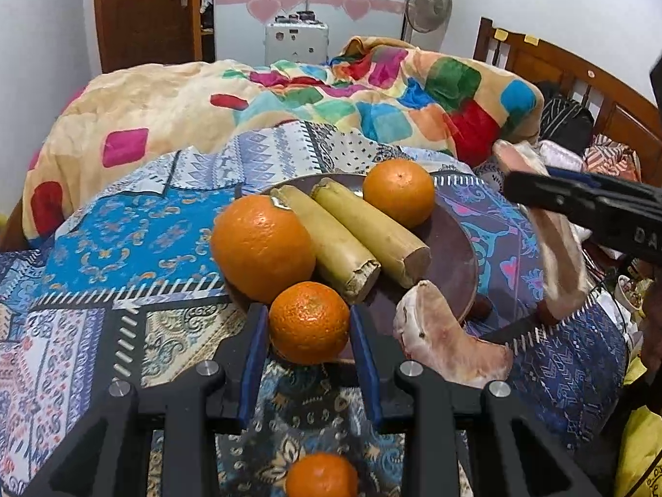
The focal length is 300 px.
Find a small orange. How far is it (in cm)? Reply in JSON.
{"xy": [397, 186], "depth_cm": 22.7}
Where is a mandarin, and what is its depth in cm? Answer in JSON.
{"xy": [262, 248], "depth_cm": 15.3}
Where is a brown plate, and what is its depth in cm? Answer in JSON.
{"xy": [454, 261], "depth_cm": 21.5}
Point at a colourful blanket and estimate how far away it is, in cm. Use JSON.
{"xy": [103, 129], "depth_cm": 45.6}
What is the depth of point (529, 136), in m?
0.617
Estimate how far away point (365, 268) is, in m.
0.181
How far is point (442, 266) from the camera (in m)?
0.218
